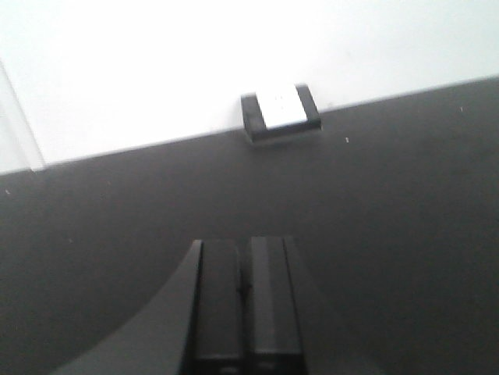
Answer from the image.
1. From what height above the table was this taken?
It's 0.340 metres up.
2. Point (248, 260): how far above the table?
It's 0.265 metres up.
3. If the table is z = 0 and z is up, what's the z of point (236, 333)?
Its height is 0.269 metres.
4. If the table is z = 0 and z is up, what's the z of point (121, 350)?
Its height is 0.280 metres.
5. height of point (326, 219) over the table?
It's 0.000 metres up.
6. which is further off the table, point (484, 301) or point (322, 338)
It's point (322, 338).
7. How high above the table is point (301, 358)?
Its height is 0.272 metres.
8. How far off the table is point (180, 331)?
It's 0.277 metres up.
